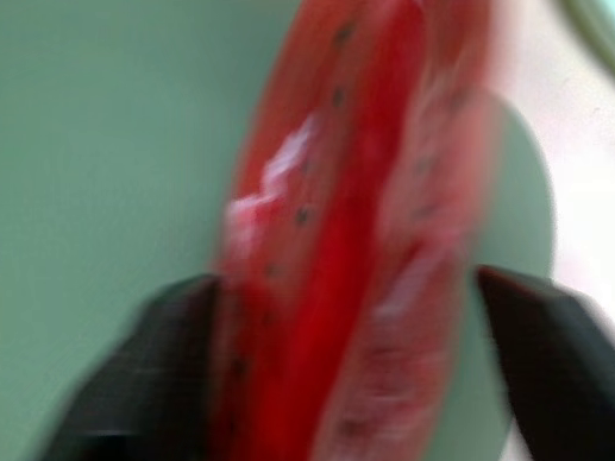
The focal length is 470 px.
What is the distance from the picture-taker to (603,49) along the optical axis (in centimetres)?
17.4

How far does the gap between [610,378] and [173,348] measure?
2.50 inches

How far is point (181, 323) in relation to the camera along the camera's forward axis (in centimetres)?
7.7

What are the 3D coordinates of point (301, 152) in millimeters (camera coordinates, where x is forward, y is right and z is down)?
(106, -1, -17)

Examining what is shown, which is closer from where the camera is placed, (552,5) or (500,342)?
(500,342)

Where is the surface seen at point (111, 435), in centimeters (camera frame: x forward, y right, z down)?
(5.8, -2.5, 2.6)

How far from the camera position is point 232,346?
0.314 ft

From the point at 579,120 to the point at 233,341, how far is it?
15.1 cm

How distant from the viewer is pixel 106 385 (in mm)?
64

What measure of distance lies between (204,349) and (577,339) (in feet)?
0.20

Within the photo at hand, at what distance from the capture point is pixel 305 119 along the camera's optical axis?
0.358 feet

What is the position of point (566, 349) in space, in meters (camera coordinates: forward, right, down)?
(0.071, 0.039, 0.018)

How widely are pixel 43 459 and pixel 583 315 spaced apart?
8.1 cm

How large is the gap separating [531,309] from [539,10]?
14.6cm

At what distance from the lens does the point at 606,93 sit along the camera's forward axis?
0.577 ft

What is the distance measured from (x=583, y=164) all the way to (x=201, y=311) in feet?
0.49

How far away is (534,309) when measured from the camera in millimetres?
80

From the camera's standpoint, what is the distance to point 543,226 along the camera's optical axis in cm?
15.7

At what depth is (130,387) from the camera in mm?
63
